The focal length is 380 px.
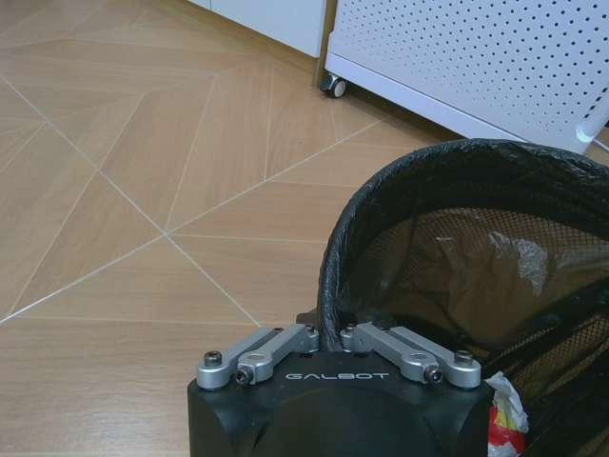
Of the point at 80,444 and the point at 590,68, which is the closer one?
the point at 80,444

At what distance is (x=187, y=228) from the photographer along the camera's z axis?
0.557 metres

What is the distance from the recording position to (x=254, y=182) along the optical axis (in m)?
0.652

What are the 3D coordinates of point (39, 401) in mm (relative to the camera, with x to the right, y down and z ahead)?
(-266, 167, 370)

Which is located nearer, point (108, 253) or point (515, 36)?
point (108, 253)

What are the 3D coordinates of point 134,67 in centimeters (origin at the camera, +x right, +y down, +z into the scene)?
(-42.2, -40.9, 91.2)

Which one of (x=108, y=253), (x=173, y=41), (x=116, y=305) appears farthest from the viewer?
(x=173, y=41)

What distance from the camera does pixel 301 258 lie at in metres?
0.542

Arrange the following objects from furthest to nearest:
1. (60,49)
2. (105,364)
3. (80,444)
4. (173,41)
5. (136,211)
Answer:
(173,41) > (60,49) > (136,211) > (105,364) > (80,444)

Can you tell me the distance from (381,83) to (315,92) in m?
0.182

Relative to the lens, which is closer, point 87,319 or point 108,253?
point 87,319

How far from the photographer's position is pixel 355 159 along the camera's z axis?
73.7cm

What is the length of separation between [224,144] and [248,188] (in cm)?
14.3

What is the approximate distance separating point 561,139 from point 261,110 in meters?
0.576

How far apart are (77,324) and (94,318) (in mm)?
18

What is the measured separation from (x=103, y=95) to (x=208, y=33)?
45.6 cm

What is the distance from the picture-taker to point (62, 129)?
2.300 ft

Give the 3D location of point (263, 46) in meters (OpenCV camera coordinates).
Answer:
(-0.125, -0.539, 1.070)

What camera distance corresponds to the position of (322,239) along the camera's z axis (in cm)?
57.6

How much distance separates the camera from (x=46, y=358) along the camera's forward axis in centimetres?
40.0

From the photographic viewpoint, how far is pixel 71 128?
0.707 meters

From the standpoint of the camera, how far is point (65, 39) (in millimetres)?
983

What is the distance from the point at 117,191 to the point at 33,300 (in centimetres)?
21.2
